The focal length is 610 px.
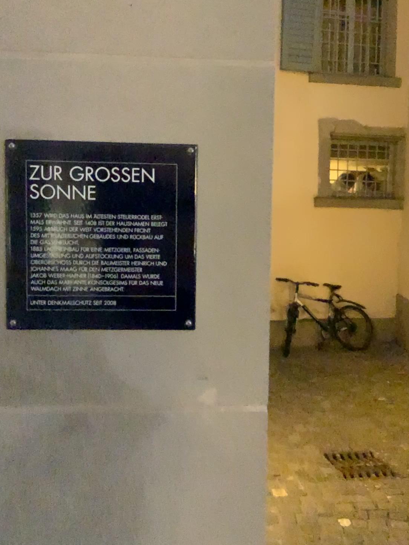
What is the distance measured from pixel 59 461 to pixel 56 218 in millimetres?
368

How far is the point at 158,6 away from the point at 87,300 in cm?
44

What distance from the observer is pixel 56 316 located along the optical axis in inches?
36.0

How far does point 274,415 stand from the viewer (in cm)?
497

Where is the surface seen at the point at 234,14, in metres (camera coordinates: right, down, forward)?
(0.04, -0.38, 0.88)

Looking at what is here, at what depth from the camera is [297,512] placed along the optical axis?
3225 mm

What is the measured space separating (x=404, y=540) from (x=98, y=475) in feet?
8.17

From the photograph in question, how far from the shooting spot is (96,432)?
930mm

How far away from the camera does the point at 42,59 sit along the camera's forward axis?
0.88m

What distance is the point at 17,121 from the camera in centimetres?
89

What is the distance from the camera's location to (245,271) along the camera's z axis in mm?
911

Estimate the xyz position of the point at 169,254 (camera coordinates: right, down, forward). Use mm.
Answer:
(-52, -27, 905)

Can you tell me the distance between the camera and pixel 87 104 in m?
0.89

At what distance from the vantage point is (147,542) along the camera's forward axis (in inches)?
37.4

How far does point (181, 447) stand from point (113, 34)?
2.05 feet

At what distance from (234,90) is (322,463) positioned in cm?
347

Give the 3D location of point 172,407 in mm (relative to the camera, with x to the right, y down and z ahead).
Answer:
(-48, 205, 929)

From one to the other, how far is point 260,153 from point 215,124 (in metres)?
0.08
